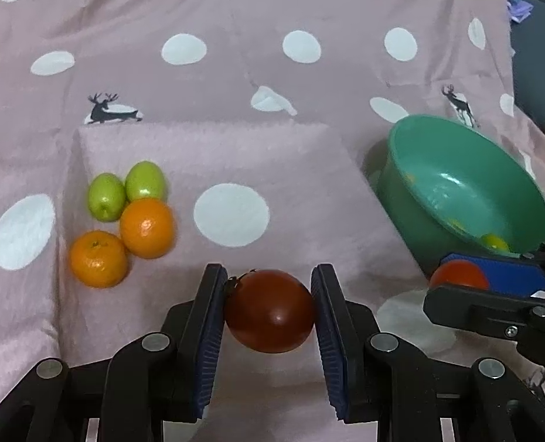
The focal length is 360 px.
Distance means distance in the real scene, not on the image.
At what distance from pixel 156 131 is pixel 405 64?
487 millimetres

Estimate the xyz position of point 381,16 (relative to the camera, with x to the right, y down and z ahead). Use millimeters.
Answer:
(209, -382, 583)

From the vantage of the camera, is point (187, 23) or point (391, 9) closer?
point (187, 23)

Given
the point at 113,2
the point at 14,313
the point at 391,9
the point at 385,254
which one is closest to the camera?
the point at 14,313

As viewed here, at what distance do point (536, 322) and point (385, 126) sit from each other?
1.389 ft

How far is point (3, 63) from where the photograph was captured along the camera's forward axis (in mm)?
382

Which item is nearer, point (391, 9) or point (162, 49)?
point (162, 49)

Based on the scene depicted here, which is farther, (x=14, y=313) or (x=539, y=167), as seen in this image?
(x=539, y=167)

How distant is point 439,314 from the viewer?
0.132 metres

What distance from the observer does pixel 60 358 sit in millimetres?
184

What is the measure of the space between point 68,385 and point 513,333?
5.59 inches

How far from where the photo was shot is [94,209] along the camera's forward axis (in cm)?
27.1

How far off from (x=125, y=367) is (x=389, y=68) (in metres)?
0.647

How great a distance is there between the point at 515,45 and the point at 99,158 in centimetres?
91.8

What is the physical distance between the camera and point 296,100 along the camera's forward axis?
46.8 centimetres

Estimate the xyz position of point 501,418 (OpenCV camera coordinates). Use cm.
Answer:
(4.5, 4.1, 5.3)

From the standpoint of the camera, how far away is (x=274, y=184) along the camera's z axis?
350mm

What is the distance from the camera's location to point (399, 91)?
1.863ft

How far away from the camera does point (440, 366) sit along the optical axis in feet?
0.251

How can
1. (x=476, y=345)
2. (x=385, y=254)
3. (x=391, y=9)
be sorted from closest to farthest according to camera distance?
(x=476, y=345), (x=385, y=254), (x=391, y=9)

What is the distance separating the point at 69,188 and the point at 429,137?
38.2 cm

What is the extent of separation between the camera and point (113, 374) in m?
0.068

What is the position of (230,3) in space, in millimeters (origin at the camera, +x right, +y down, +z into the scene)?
(-70, -354, 512)
